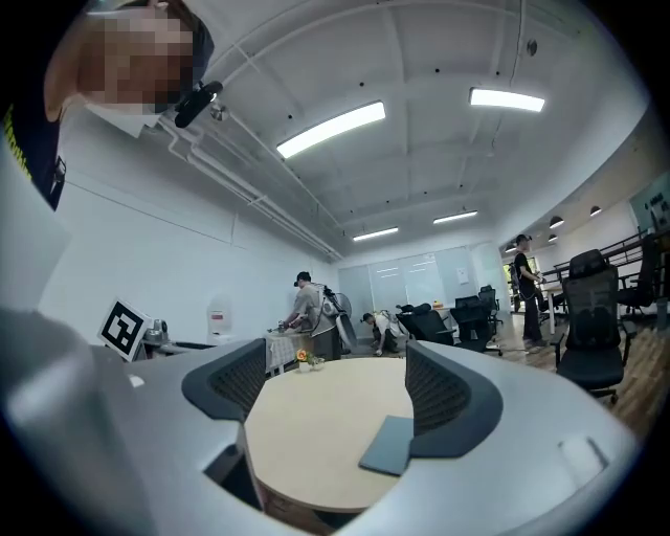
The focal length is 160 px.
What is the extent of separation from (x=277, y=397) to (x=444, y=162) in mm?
4454

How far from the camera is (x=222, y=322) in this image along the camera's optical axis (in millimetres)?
1576

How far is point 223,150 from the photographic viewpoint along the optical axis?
6.112 ft

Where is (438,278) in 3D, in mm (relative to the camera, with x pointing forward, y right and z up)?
(4253, 3130, -413)

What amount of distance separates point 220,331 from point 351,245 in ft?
15.372

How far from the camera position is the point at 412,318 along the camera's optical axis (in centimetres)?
190.1

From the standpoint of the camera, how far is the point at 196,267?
1593 millimetres

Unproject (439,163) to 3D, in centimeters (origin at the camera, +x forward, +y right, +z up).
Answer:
(274.0, 230.6, 223.8)

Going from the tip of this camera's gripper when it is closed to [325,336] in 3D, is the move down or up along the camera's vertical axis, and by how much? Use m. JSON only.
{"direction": "down", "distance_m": 0.808}

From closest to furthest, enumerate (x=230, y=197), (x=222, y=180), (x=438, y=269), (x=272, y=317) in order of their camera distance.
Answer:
(x=222, y=180), (x=230, y=197), (x=272, y=317), (x=438, y=269)

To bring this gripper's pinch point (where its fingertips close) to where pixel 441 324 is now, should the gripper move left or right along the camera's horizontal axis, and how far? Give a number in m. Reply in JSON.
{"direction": "right", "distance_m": 1.469}

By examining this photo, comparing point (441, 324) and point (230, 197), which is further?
point (230, 197)

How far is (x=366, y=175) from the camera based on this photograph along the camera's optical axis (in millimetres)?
2979

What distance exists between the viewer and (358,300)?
506.0 cm

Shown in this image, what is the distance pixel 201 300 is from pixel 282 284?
1.600 m

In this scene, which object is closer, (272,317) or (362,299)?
(272,317)

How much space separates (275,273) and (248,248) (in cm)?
74.0

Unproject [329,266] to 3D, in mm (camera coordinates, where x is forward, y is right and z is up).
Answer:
(5292, -174, -37)

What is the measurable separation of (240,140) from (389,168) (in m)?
2.797

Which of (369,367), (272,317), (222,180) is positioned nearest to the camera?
(369,367)

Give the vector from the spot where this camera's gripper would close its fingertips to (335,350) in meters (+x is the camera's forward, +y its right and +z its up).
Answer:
(1.703, 0.021, -0.996)

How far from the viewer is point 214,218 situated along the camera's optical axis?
1898 millimetres

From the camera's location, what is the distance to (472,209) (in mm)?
3975

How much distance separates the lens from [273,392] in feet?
2.079

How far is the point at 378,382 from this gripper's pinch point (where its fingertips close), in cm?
81.0

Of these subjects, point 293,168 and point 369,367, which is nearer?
point 369,367

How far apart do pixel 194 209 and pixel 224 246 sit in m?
0.667
